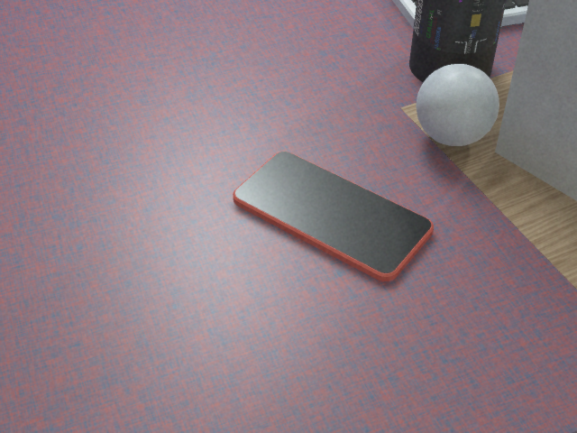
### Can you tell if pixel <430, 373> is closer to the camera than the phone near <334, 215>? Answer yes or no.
Yes.

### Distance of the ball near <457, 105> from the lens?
~68.2 centimeters.

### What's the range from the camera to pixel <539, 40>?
~63.4 centimeters.

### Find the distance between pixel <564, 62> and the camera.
~62.7 centimeters.

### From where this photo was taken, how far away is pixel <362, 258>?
~62.9 centimeters.

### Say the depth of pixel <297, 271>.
~63.1 centimeters.

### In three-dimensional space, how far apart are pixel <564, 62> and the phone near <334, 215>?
~19.9 centimeters.

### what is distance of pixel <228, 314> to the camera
~60.2 centimeters.

